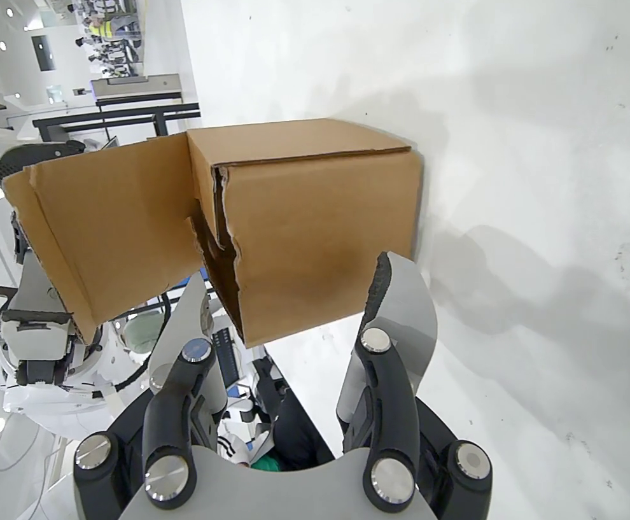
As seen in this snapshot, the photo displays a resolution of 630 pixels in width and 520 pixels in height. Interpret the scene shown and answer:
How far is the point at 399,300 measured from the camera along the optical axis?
9.6cm

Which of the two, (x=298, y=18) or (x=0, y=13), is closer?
(x=298, y=18)

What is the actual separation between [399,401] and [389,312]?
2.7 cm

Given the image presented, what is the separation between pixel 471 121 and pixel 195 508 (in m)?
0.137

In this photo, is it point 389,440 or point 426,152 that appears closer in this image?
point 389,440

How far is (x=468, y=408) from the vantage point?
14.5cm

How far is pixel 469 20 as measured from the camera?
10.3cm

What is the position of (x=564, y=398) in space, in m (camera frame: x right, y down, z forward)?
(0.084, 0.046, 0.102)

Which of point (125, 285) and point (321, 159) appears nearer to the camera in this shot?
point (321, 159)

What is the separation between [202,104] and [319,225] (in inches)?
16.85

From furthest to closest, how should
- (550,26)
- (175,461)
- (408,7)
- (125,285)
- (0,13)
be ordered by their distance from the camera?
(0,13) → (125,285) → (408,7) → (550,26) → (175,461)

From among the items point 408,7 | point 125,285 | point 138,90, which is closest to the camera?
point 408,7

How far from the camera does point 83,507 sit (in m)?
0.056

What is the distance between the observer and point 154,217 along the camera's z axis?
0.146m

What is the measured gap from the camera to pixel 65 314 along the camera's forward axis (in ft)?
0.539

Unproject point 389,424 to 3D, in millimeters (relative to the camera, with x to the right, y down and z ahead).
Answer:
(16, 37, 69)

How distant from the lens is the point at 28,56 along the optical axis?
3562 mm

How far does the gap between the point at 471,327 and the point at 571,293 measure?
0.043 meters

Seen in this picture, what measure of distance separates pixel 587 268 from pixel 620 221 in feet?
0.051

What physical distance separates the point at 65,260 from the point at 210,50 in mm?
334

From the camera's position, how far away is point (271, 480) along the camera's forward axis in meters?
0.059

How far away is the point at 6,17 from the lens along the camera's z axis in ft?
10.955

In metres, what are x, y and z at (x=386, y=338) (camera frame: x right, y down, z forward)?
(0.019, 0.022, 0.086)
